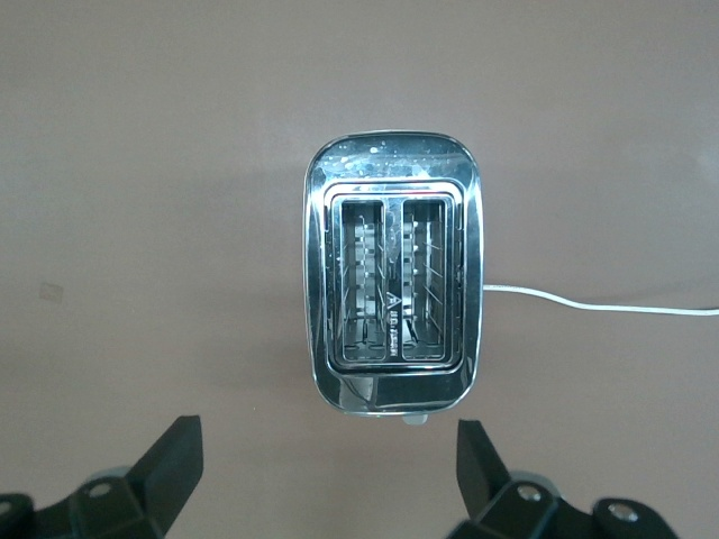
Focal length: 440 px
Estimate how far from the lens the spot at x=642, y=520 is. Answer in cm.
9.3cm
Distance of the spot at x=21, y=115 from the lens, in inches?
21.1in
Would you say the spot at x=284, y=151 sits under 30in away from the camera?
yes
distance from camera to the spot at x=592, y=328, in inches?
22.3in
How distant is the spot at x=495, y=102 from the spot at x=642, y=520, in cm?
52.4cm
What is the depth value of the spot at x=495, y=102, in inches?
21.0in
